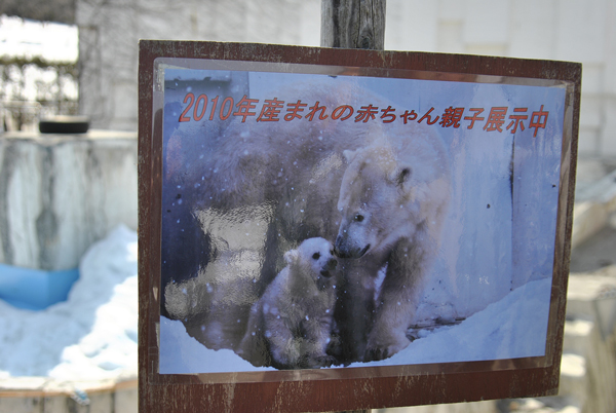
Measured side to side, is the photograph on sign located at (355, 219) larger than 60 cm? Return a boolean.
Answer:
false
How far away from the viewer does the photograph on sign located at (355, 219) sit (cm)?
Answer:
around 67.5 cm
